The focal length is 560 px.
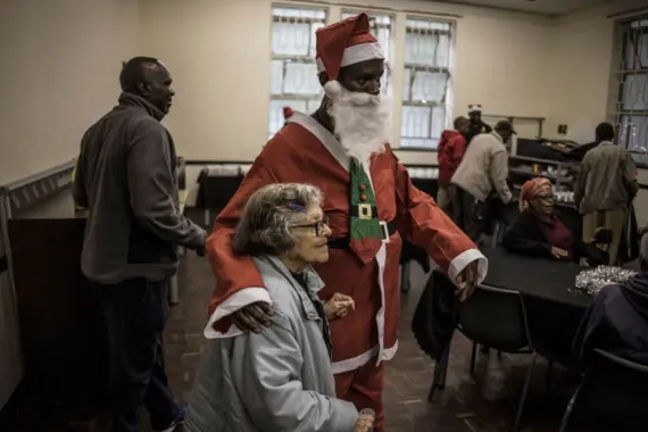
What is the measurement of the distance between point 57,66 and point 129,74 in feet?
4.62

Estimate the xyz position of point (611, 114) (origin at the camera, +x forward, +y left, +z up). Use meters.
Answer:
(7.80, -3.95, 1.40)

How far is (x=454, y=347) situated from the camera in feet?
12.4

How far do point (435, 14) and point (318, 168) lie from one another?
729cm

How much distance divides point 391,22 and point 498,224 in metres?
3.55

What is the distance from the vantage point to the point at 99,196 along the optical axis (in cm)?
213

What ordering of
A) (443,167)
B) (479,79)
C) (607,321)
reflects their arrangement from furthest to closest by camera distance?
(479,79) > (443,167) > (607,321)

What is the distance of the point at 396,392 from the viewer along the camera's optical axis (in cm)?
309

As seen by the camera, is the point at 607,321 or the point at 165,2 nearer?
the point at 607,321

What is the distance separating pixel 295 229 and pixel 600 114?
780 cm

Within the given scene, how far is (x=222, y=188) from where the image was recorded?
7.08 metres

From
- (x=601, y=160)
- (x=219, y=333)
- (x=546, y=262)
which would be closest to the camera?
(x=219, y=333)

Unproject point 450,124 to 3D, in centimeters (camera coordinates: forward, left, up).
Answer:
(865, -194, 140)

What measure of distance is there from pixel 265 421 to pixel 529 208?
2.64 metres

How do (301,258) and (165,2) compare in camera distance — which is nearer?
(301,258)

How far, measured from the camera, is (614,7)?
762cm

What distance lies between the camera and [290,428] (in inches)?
47.8

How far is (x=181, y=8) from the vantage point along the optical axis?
24.1 ft

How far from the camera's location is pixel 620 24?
25.0 feet

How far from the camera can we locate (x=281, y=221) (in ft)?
4.34

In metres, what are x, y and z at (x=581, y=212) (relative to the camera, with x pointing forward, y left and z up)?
(5.93, -2.69, 0.04)

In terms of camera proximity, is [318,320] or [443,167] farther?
[443,167]

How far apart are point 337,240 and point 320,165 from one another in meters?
0.23
